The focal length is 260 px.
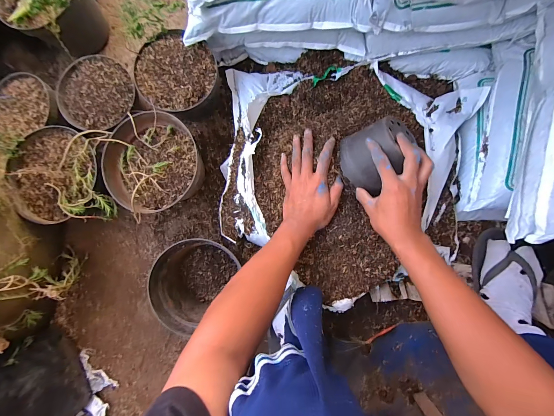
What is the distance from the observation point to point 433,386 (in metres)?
0.57

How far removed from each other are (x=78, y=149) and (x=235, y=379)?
0.48 meters

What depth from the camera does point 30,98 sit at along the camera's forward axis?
1.641ft

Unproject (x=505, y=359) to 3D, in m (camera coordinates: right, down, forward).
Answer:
(0.263, 0.174, 0.299)

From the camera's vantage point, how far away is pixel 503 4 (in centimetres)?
38.3

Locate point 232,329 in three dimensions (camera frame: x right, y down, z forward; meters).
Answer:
(-0.050, 0.138, 0.294)

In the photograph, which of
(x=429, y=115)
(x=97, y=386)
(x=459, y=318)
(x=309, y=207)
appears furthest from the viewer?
(x=97, y=386)

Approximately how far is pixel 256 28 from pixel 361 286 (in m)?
0.51

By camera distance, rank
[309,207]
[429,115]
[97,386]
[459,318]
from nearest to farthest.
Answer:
[459,318] → [309,207] → [429,115] → [97,386]

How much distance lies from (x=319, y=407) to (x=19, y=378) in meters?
0.60

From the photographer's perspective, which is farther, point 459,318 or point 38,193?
point 38,193

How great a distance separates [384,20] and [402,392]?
0.73 meters

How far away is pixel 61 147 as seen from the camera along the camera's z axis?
0.48 m

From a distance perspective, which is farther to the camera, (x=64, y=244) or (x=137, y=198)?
(x=64, y=244)

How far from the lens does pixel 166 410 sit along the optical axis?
0.21 meters

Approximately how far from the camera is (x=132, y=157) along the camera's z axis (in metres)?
0.49

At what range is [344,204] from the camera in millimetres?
483

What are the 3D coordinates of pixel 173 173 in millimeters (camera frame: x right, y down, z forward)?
(-191, -64, 480)

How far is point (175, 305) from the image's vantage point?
50.6cm

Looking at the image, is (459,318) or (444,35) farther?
(444,35)

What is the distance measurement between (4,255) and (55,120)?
0.26m

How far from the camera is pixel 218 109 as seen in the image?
60.0 centimetres

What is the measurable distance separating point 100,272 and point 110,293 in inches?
2.07
